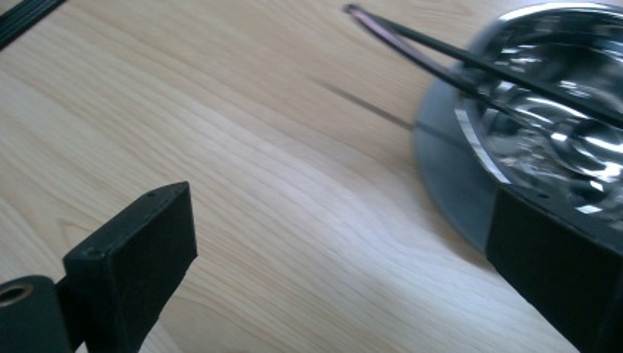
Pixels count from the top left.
the bowl at (559, 133) depth (from camera): 17.7 cm
the spot at pixel (456, 33) depth (from camera): 23.5 cm
the spot at pixel (63, 140) depth (from camera): 21.3 cm
the spot at pixel (41, 90) depth (from camera): 23.1 cm
the spot at pixel (454, 287) depth (from camera): 16.4 cm
